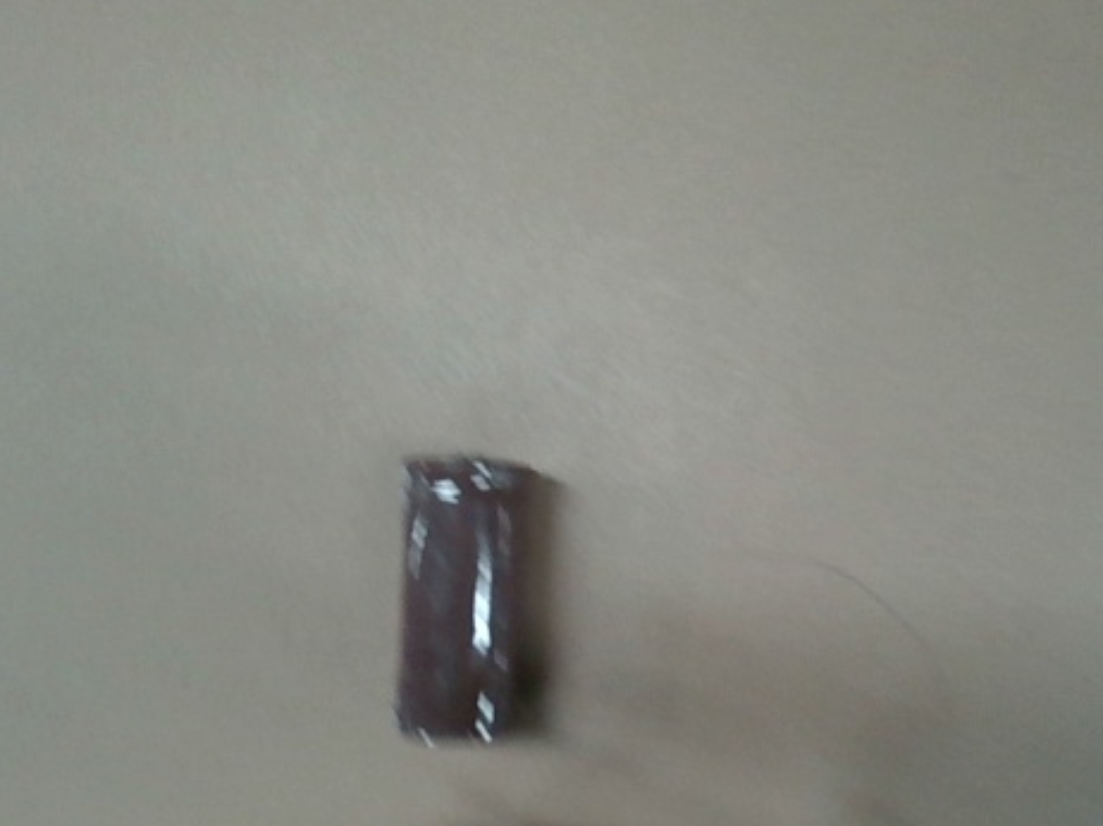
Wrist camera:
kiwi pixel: Not visible.
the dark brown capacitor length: 0.06 m.
